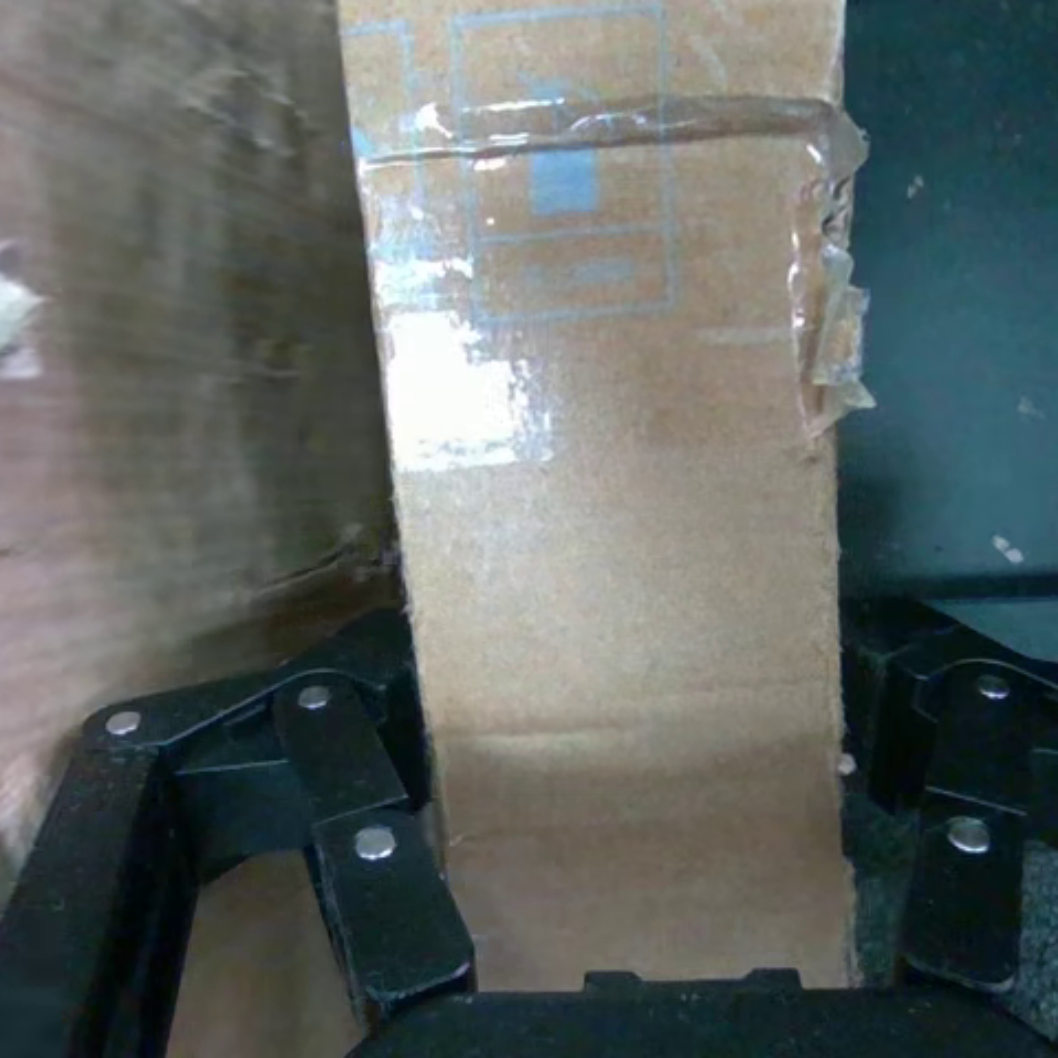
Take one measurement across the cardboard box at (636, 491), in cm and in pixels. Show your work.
True size: about 5.4 cm
Edges: (397, 495), (831, 488)
Size in pixels = sqrt((831 - 397)^2 + (495 - 488)^2) = 434 px
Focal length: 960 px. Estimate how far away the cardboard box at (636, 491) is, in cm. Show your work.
Depth = focal length * true size / size in pixels = 960 * 5.4 / 434 = 11.9 cm
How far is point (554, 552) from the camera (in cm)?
12.0
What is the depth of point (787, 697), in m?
0.12
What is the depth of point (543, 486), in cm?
11.9
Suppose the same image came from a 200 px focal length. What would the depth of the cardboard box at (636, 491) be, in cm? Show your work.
Depth = focal length * true size / size in pixels = 200 * 5.4 / 434 = 2.5 cm
